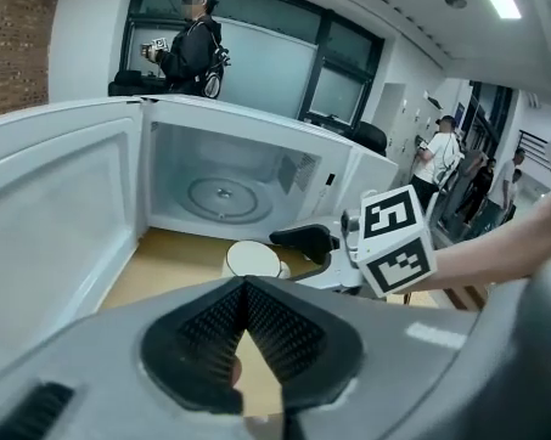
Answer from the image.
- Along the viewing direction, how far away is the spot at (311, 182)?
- Approx. 32 cm
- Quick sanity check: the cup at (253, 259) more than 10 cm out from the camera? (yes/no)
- Yes
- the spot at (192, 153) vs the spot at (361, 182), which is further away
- The spot at (192, 153)
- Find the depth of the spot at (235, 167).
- Approx. 54 cm
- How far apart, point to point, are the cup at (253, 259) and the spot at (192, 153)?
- Approx. 40 cm
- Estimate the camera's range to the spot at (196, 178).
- Approx. 44 cm
